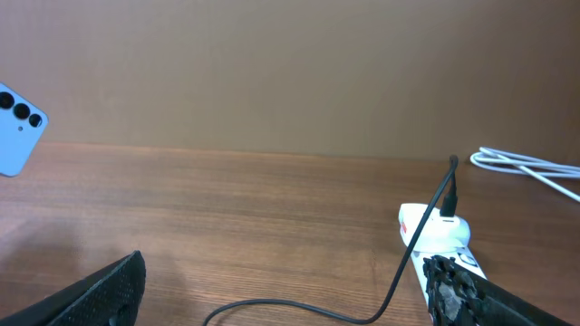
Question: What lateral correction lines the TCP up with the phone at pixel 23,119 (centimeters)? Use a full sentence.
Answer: The side-to-side move that centers the gripper on the phone at pixel 23,119 is 24.5 centimetres left.

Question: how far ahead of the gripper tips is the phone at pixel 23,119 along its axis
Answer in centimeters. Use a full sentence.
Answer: Along the gripper's pointing direction, the phone at pixel 23,119 lies ahead of the fingertips by 18.7 centimetres.

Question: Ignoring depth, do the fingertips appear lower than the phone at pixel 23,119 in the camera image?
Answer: Yes.

